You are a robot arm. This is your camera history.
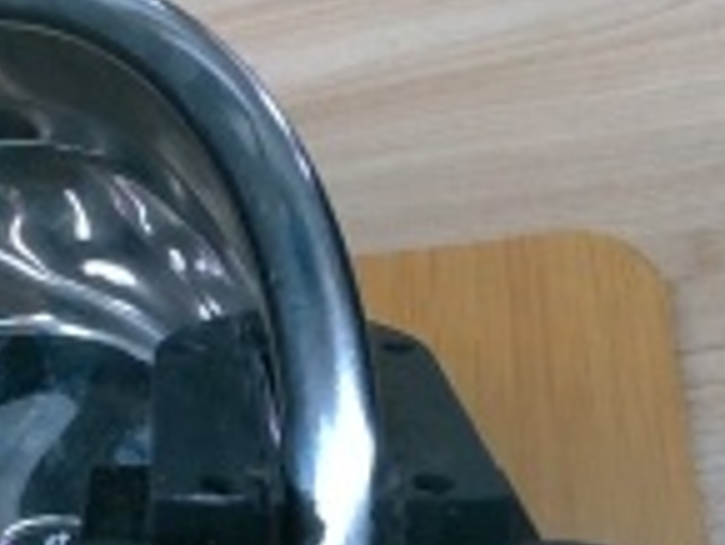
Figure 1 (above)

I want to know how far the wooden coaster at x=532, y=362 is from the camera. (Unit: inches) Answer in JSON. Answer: {"value_in": 6.3}
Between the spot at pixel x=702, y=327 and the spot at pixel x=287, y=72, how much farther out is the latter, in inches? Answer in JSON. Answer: {"value_in": 2.0}
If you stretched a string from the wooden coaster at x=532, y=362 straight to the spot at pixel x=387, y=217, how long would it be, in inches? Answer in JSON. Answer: {"value_in": 1.6}
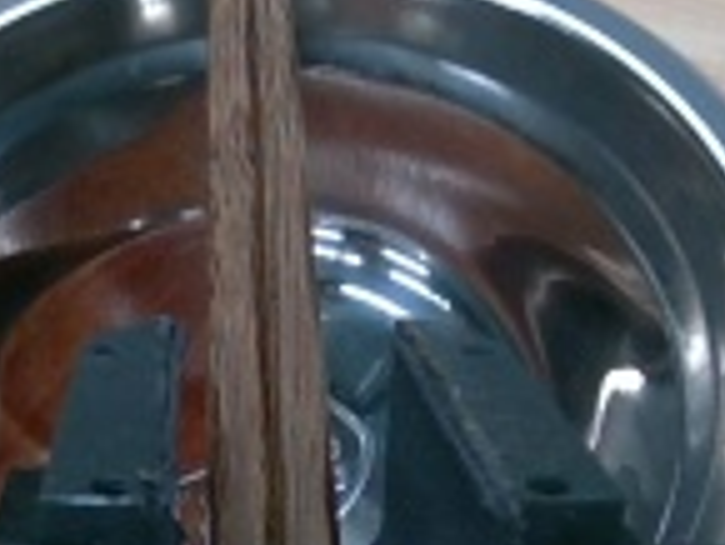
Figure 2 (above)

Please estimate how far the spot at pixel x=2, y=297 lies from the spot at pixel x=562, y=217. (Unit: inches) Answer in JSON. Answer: {"value_in": 3.3}
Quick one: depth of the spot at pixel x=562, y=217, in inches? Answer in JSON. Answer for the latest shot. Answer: {"value_in": 6.4}
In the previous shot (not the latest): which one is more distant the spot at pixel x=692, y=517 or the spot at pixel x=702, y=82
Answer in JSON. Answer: {"value": "spot at pixel x=702, y=82"}
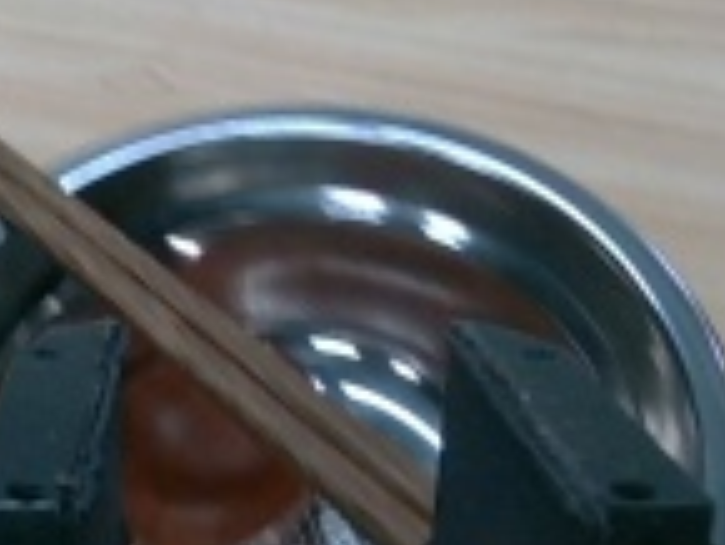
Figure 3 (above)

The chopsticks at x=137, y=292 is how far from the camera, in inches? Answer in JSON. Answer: {"value_in": 7.0}
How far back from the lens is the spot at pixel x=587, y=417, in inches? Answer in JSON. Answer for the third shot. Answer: {"value_in": 3.4}
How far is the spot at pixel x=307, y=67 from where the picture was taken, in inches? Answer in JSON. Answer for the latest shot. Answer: {"value_in": 11.8}
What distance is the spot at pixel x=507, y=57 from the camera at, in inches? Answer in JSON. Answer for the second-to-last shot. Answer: {"value_in": 6.4}
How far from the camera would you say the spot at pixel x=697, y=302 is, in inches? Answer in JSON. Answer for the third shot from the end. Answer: {"value_in": 6.5}
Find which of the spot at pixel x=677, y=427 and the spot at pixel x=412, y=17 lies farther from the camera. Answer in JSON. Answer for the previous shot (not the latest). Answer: {"value": "spot at pixel x=412, y=17"}
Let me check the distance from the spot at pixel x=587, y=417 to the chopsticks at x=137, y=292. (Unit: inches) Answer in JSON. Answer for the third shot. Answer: {"value_in": 4.1}
